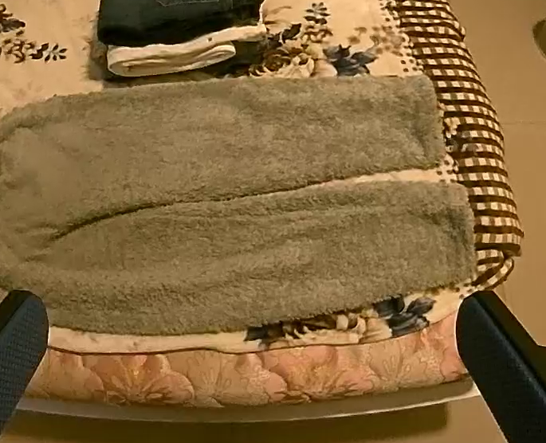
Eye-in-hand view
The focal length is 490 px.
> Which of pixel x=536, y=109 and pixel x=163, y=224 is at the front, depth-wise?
Pixel x=163, y=224.
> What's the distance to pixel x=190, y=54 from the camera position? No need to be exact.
745 millimeters.
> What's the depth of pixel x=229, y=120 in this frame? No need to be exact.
734 millimeters.
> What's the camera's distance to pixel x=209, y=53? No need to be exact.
747 millimeters.
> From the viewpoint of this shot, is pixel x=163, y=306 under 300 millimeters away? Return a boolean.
False
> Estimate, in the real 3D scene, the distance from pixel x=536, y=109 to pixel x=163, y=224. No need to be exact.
1368 millimeters.
